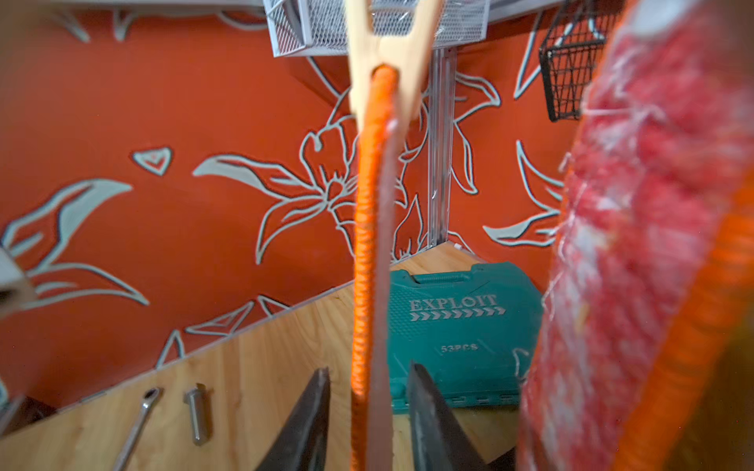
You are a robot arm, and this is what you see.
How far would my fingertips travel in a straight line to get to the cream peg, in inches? 3.9
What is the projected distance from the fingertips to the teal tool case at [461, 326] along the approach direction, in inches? 6.9
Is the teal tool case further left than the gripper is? no
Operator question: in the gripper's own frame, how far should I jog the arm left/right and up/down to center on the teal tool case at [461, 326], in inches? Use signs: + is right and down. 4.3, 6.0
